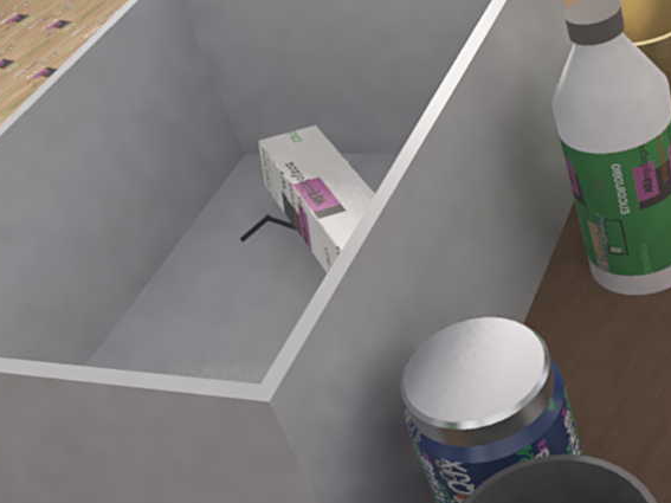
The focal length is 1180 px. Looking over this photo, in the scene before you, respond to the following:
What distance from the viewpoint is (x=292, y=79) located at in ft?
2.90

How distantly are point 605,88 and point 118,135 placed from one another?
0.36 m

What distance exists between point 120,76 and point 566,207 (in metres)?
0.32

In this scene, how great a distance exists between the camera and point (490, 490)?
1.601ft

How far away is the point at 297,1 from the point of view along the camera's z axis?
0.83 metres

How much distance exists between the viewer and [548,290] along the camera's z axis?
72.3 cm

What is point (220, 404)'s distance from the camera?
480mm

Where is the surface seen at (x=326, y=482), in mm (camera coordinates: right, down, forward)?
(-4, 98, 506)

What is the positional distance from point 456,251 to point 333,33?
10.98 inches

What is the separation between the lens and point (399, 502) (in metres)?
0.57

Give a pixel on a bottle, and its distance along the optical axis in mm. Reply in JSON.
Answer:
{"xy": [623, 155], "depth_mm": 634}

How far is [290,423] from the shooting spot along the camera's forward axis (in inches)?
18.87

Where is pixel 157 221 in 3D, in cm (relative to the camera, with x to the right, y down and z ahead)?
(-13.0, -2.2, 86.6)

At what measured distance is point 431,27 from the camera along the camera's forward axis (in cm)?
80.0
